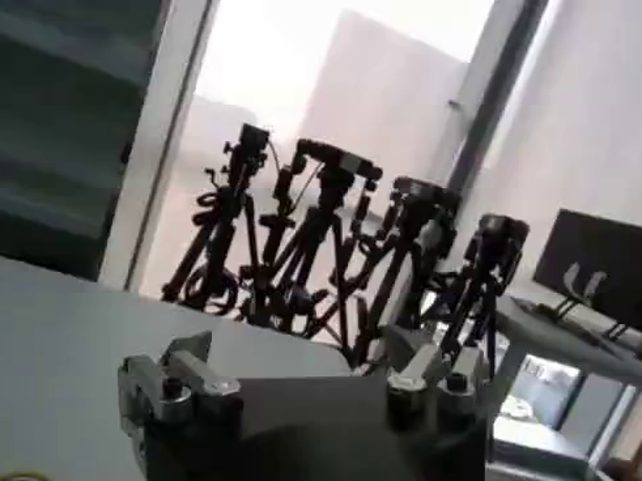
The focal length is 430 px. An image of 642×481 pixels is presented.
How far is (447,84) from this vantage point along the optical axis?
166.4 cm

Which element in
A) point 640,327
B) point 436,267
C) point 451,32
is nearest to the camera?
point 436,267

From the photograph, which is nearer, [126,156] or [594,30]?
[126,156]

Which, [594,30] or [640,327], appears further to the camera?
[594,30]

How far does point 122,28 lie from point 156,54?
57.2 cm

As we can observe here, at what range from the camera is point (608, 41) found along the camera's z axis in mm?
1725

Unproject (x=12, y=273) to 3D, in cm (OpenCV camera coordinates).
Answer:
(-35.4, 3.8, 46.8)

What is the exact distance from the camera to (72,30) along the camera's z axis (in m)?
1.204

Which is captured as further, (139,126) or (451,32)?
(451,32)

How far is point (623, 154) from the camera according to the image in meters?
1.857

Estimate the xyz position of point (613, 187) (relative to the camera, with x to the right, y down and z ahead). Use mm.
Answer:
(1216, -219, 1885)

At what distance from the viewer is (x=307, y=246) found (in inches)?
48.48

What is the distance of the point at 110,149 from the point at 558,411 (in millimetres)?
2446

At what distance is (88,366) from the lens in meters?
0.365

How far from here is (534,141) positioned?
1.760 m

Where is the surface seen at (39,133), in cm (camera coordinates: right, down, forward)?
(-81.8, -31.0, 120.0)

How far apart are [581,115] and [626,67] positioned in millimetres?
244

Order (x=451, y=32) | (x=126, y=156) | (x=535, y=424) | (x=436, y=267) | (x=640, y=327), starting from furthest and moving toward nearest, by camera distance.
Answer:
1. (x=535, y=424)
2. (x=451, y=32)
3. (x=640, y=327)
4. (x=436, y=267)
5. (x=126, y=156)

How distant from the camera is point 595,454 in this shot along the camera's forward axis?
85.53 inches

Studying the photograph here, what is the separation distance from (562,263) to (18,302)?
1798 mm

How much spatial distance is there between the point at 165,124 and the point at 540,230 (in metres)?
1.527

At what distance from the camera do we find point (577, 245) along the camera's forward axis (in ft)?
5.575

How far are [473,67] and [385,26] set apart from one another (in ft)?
1.236
